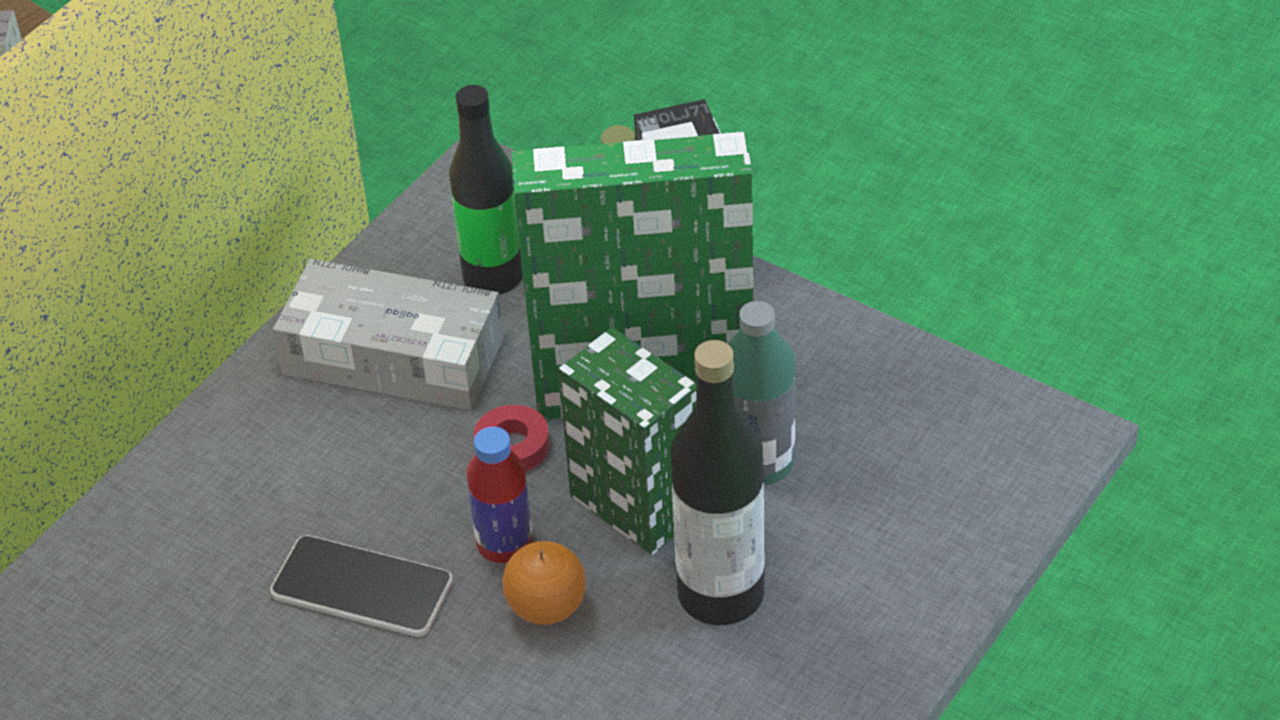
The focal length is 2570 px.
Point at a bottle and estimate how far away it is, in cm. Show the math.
Pixel: (718, 499)
Endpoints: (672, 484), (763, 481)
Size in the image = sqrt((763 - 672)^2 + (484 - 481)^2) = 91 px
Actual size ≈ 7.4 cm
Depth = focal length * actual size / size in the image = 2570 * 7.4 / 91 = 209.0 cm
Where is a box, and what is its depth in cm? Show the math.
Pixel: (633, 248)
Endpoints: (524, 285), (752, 266)
Size in the image = sqrt((752 - 524)^2 + (285 - 266)^2) = 229 px
Actual size ≈ 20.0 cm
Depth = focal length * actual size / size in the image = 2570 * 20.0 / 229 = 224.5 cm
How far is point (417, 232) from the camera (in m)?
2.56
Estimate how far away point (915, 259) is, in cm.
345.0
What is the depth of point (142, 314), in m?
2.61
